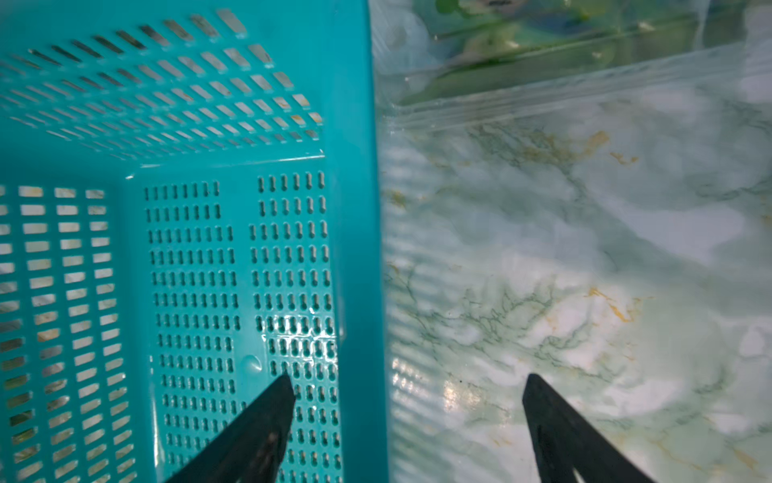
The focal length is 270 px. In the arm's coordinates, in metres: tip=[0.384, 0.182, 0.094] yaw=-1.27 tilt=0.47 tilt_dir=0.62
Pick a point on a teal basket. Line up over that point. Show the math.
Teal basket: pixel (191, 235)
Spot straight below the gripper: (419, 320)
Offset right in the image ≈ -0.167 m
Offset up in the image ≈ 0.048 m
Image right, in the arm's axes = (cos(yaw), sin(yaw)) = (cos(-1.27), sin(-1.27)) = (0.296, -0.955)
Image up, in the arm's axes = (-sin(yaw), cos(yaw)) = (0.955, 0.296)
Move = offset right * image right + offset up * image up = -0.167 * (0.296, -0.955) + 0.048 * (0.955, 0.296) = (-0.004, 0.174) m
New position = tip + move = (0.384, 0.182) + (-0.004, 0.174) = (0.380, 0.356) m
Distance to move = sqrt((-0.004)^2 + 0.174^2) = 0.174 m
Lined up before the move (within 0.02 m)? 0.174 >= 0.02, so no
